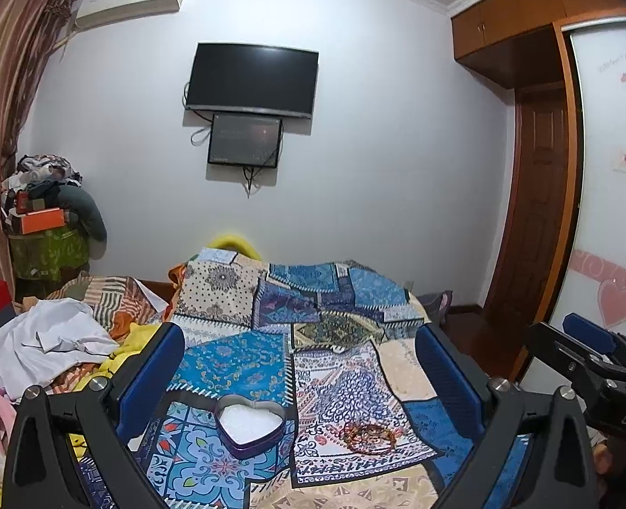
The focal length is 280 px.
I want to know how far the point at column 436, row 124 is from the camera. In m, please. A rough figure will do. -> Roughly 1.7 m
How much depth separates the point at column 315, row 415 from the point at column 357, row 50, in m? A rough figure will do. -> Roughly 1.1 m
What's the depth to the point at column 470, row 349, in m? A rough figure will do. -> Roughly 1.6 m
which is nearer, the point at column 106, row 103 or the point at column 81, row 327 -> The point at column 81, row 327
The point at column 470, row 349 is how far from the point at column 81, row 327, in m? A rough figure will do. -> Roughly 2.2 m
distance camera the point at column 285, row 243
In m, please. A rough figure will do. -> Roughly 1.7 m
